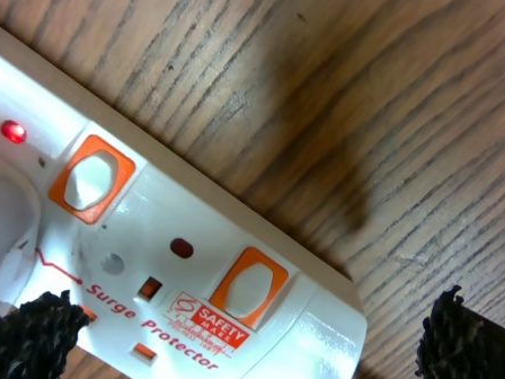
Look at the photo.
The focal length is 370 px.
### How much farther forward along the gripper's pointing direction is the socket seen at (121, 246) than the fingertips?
About 0.6 inches.

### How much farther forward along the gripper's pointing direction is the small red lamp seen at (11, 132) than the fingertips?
About 0.8 inches.

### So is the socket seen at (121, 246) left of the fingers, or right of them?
Left.

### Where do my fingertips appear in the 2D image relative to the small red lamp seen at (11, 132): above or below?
Below.

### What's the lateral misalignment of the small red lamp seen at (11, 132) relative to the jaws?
Left by 2.5 inches.

